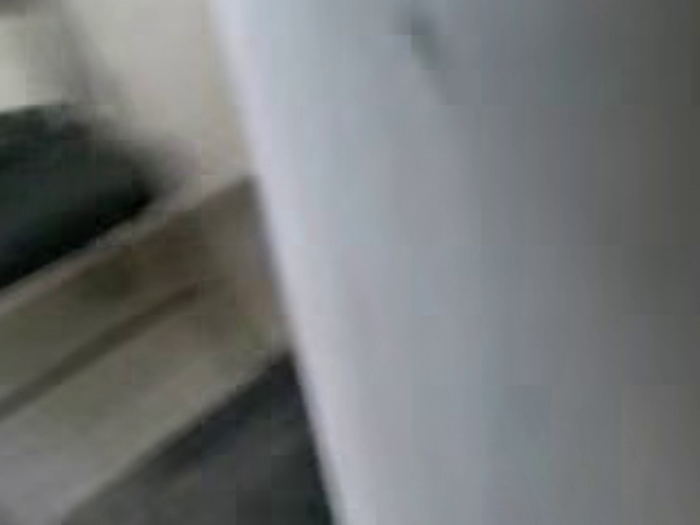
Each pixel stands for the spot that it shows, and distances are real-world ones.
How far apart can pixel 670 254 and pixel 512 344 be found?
0.01 metres

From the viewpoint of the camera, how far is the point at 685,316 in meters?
0.05

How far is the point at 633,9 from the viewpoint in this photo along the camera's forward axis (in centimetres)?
4.2

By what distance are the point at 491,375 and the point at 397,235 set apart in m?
0.01

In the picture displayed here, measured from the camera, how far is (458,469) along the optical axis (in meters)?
0.06

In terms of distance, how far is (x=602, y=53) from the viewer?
0.142ft

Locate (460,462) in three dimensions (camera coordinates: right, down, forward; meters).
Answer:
(0.007, 0.013, 0.058)

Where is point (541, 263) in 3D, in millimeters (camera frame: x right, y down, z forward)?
(11, 0, 49)

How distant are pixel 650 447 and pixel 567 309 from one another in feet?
0.03

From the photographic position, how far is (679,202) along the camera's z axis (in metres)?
0.04

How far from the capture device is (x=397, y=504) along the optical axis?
6.3cm

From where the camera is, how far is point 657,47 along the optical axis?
4.2cm

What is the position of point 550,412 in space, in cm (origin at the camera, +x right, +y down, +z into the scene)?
(1.2, 0.9, 5.3)

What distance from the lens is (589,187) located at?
0.05 meters

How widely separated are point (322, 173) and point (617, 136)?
0.02 metres

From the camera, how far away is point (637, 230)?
4.6 centimetres
